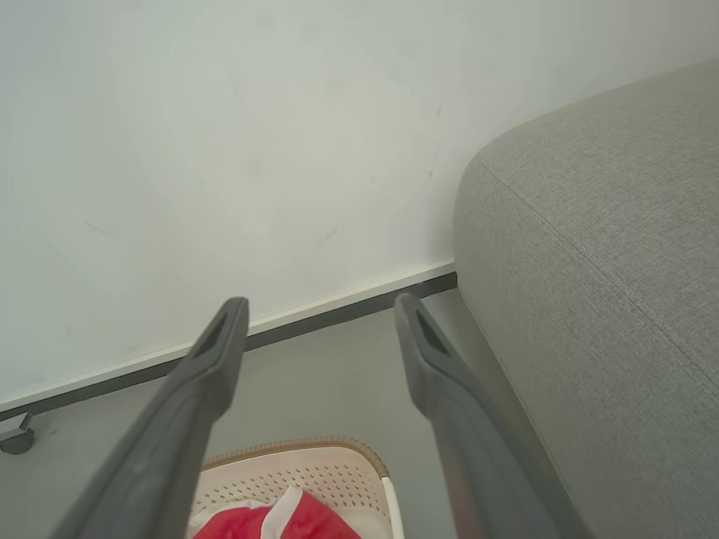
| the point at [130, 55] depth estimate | 17.6 inches |
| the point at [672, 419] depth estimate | 8.0 inches |
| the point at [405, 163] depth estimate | 22.6 inches |
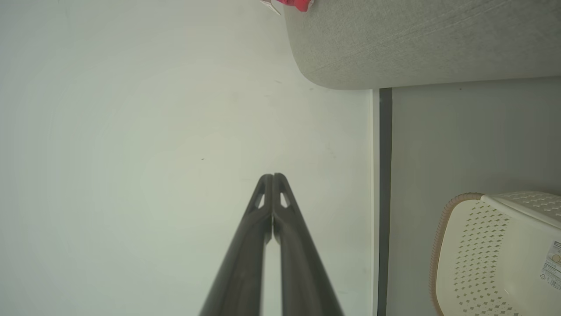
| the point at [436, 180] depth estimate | 20.8 inches |
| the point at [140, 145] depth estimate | 21.7 inches |
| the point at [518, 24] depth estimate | 4.4 inches |
